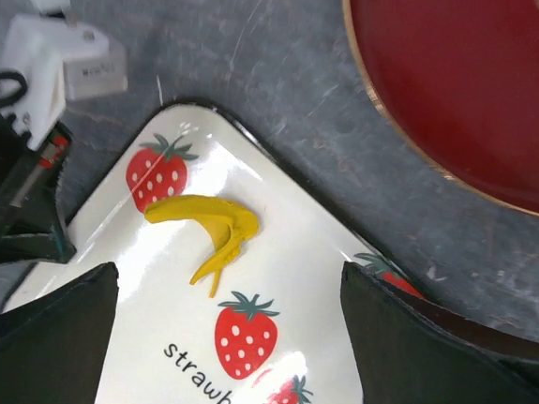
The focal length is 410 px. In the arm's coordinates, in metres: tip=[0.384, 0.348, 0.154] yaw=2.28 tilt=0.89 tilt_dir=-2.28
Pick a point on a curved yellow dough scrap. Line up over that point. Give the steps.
Curved yellow dough scrap: pixel (230, 222)
Going straight down, the gripper lands at: (270, 245)
Error right in the picture ~ -0.028 m
Error up in the picture ~ 0.017 m
Picture right, in the arm's axes = (cos(yaw), sin(yaw)) = (cos(2.28), sin(2.28)) = (-0.651, 0.759)
Picture up, in the arm's axes = (-sin(yaw), cos(yaw)) = (-0.759, -0.651)
Move = error right * picture right + error up * picture up = -0.028 * (-0.651, 0.759) + 0.017 * (-0.759, -0.651) = (0.005, -0.032) m
Goal = tip + move = (0.384, 0.348) + (0.005, -0.032) = (0.389, 0.316) m
Length of the move = sqrt(0.005**2 + (-0.032)**2) = 0.032 m
Lined up already (within 0.02 m)? 0.032 >= 0.02, so no
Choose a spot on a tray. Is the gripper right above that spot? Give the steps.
Tray: pixel (180, 398)
Going straight down, the gripper lands at: (270, 245)
Error right in the picture ~ -0.070 m
Error up in the picture ~ -0.118 m
Picture right, in the arm's axes = (cos(yaw), sin(yaw)) = (cos(2.28), sin(2.28)) = (-0.651, 0.759)
Picture up, in the arm's axes = (-sin(yaw), cos(yaw)) = (-0.759, -0.651)
Move = error right * picture right + error up * picture up = -0.070 * (-0.651, 0.759) + (-0.118) * (-0.759, -0.651) = (0.135, 0.024) m
Goal = tip + move = (0.384, 0.348) + (0.135, 0.024) = (0.519, 0.372) m
Length of the move = sqrt(0.135**2 + 0.024**2) = 0.137 m
Lined up (within 0.02 m)? 0.137 >= 0.02, so no
